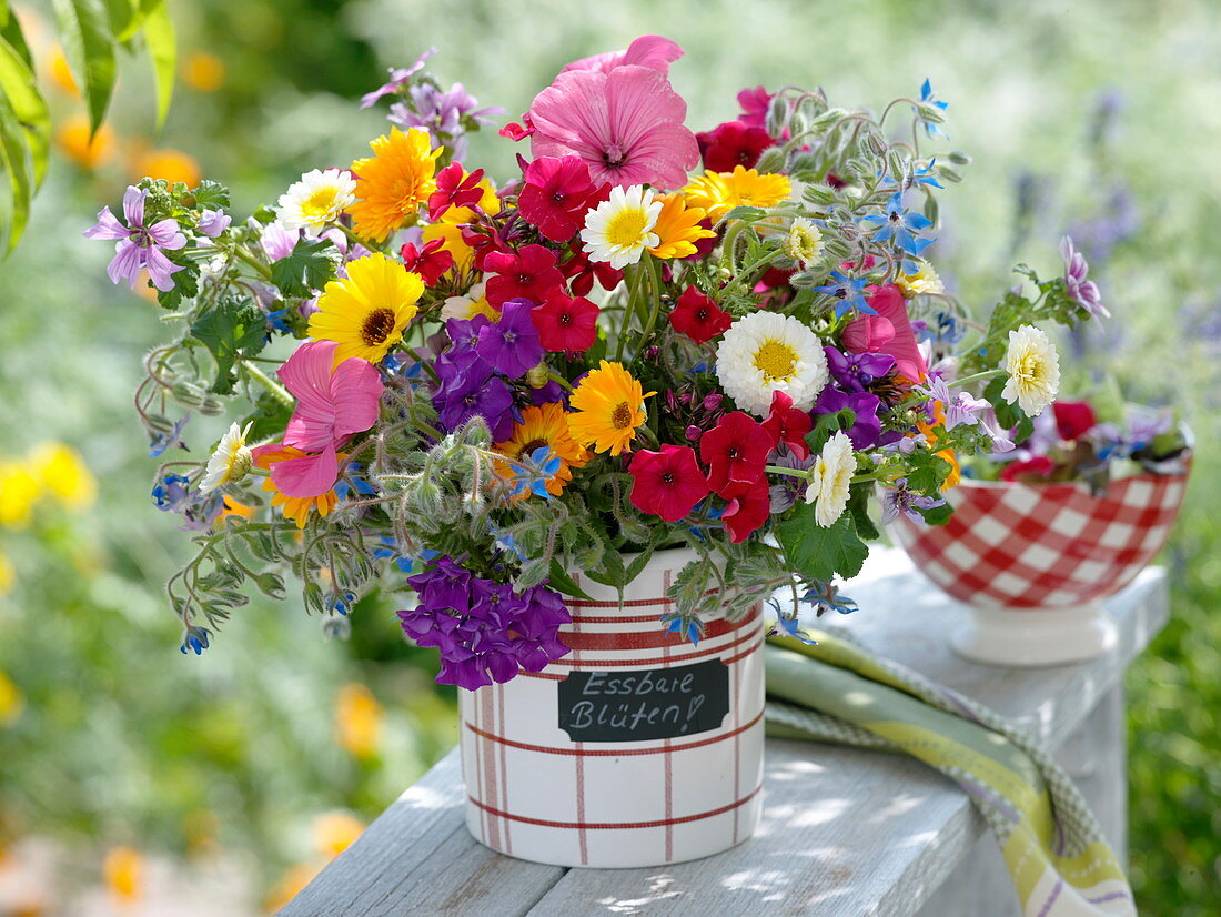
Query: What is the distance between the camera and the chalkboard label? Report lengths in m.
Result: Approx. 0.908 m
Query: Would you say the red checkered bowl is wider than 0.23 m? (yes/no)
Result: No
Query: How wide does the hand have to open to take the white daisy flower @ [770, 362]? Report lengths in m.
Result: Approx. 0.045 m
Query: Can you estimate how wide the large pink flower @ [617, 126] actually is? Report lengths in m.
Result: Approx. 0.071 m
